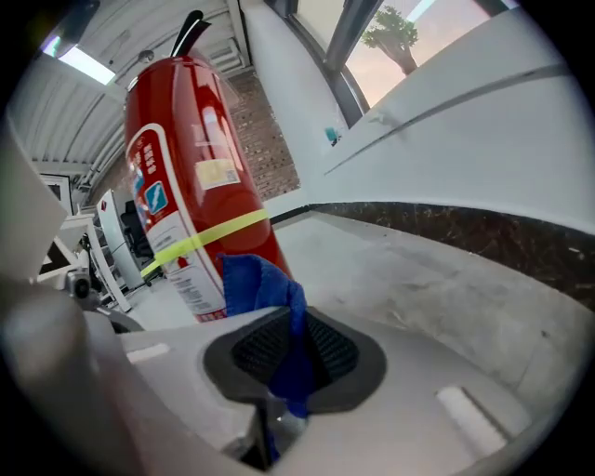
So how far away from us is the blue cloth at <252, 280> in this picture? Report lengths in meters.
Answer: Roughly 0.108 m.
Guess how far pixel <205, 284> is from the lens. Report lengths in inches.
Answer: Maybe 3.7 in.
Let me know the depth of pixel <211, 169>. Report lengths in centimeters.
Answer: Roughly 9.1 cm.
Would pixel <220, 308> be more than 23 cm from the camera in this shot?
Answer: No.
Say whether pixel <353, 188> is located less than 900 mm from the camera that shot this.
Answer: Yes.
